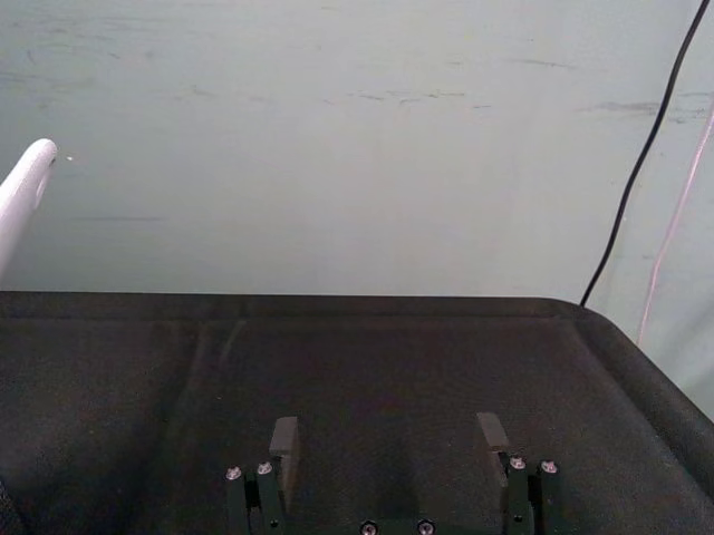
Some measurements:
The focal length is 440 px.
(1) is the spot at pixel (645, 151) behind the spot at pixel (382, 426) depth-wise
Reply YES or NO.
Solution: YES
(2) how far is the spot at pixel (78, 74) from the spot at pixel (530, 30) in real life
In millimeters, please. Answer in a sentence.
Solution: The Euclidean distance from the spot at pixel (530, 30) to the spot at pixel (78, 74) measures 594 mm.
(3) From the camera, how far is the spot at pixel (78, 74) (millimeters)? Answer in a sentence.
Solution: The photo places the spot at pixel (78, 74) at a depth of 565 mm.
(4) Between the spot at pixel (155, 459) and the spot at pixel (391, 87), which is nearer the lens? Answer in a sentence.
Solution: In the comparison between the spot at pixel (391, 87) and the spot at pixel (155, 459), the closer to the camera is the spot at pixel (155, 459).
